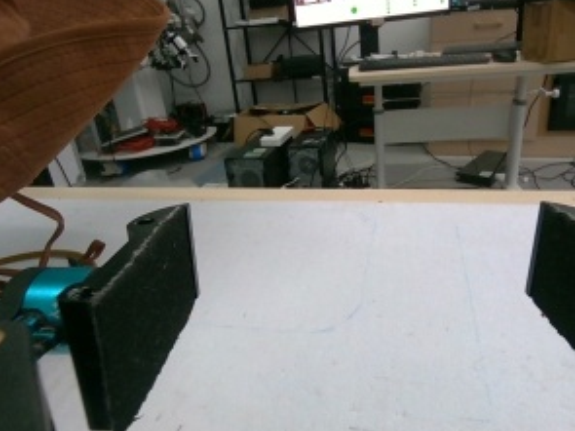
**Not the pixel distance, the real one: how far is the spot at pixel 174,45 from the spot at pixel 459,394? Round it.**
~3.2 m

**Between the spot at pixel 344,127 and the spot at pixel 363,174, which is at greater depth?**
the spot at pixel 344,127

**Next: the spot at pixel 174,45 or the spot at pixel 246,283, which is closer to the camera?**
the spot at pixel 246,283

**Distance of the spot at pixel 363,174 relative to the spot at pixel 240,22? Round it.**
~1.7 m

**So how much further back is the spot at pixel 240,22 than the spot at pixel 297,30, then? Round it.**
~1.5 m

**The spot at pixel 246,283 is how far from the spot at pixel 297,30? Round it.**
~1.6 m

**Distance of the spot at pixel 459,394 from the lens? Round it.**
~0.2 m

